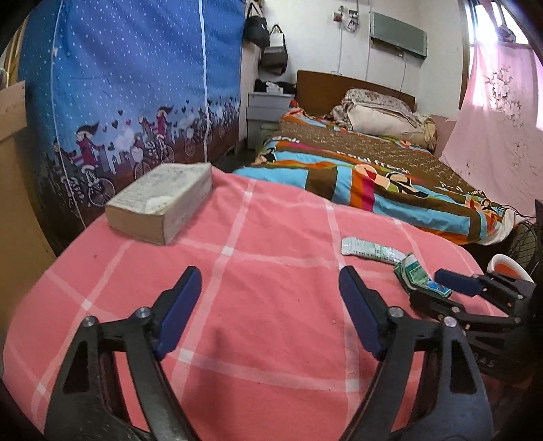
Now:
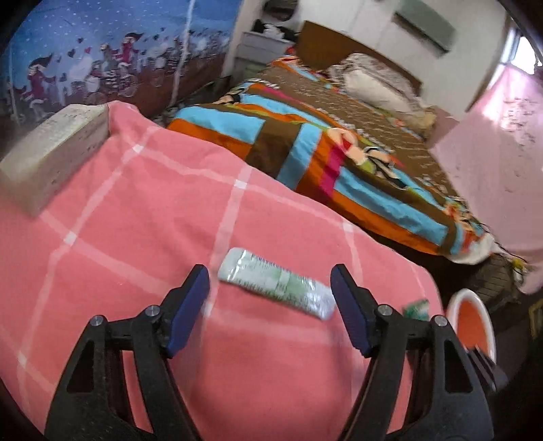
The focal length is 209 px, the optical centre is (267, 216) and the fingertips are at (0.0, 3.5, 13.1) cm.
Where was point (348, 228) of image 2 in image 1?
[398, 223]
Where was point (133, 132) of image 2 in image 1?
[238, 182]
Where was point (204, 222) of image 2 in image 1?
[320, 228]
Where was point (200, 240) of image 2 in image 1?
[323, 238]
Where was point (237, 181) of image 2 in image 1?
[326, 206]
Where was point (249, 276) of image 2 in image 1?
[360, 248]
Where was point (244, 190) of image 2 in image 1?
[333, 210]
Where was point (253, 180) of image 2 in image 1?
[334, 205]
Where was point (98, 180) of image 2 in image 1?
[231, 214]
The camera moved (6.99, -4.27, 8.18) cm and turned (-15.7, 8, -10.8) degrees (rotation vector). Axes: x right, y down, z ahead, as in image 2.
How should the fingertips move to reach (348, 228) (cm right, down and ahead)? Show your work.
Match in image 1: (398, 223)
Lens distortion: too large to triangulate
Depth by eye ≈ 18.2 cm
Right of the camera ≈ 7.4 cm
Down from the camera ≈ 1.1 cm
From the fingertips = (right, down, depth) - fingertips = (7.4, 1.1, 18.2) - (0.0, 3.5, 13.1) = (7.4, -2.4, 5.1) cm
Would closing now pinch that exact spot? no
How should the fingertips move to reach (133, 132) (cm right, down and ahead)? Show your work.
Match in image 1: (238, 182)
Lens distortion: too large to triangulate
Depth by eye ≈ 15.9 cm
Right of the camera ≈ -13.0 cm
Down from the camera ≈ -8.2 cm
From the fingertips = (right, down, depth) - fingertips = (-13.0, -8.2, 15.9) - (0.0, 3.5, 13.1) = (-13.0, -11.7, 2.8) cm
Would closing now pinch that exact spot? no
